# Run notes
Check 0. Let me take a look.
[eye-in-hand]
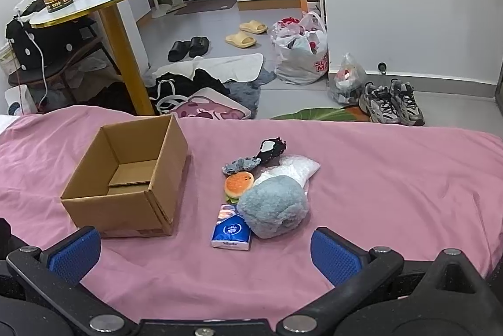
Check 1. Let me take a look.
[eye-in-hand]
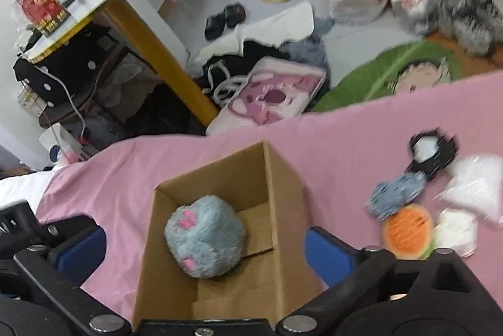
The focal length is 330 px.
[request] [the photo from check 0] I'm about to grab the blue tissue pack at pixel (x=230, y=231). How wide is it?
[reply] 4.6 cm
